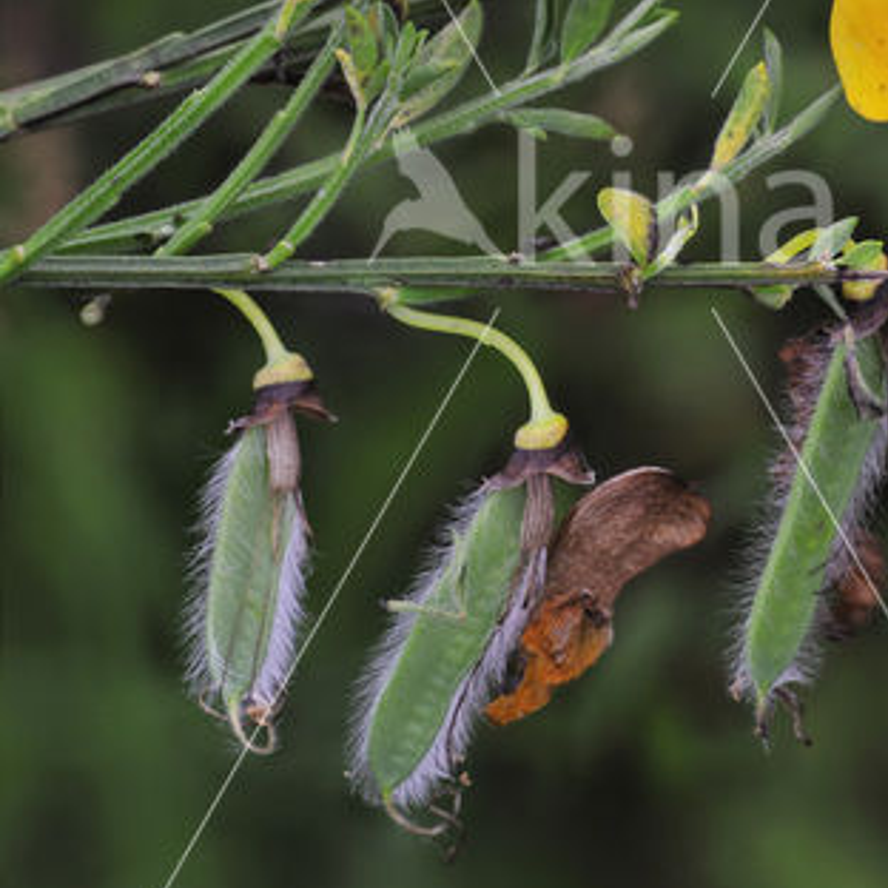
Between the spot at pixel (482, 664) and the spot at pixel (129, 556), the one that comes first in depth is the spot at pixel (482, 664).
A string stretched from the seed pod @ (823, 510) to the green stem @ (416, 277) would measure 3.7 centimeters.
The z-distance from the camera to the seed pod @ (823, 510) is 21.0 centimeters.
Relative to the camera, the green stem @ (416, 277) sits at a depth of 19.2 centimeters.
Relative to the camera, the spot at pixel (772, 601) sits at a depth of 21.1 centimeters.
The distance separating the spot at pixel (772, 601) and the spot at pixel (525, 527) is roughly 2.0 centimeters.
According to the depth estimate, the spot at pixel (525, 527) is 20.3 centimeters from the camera.
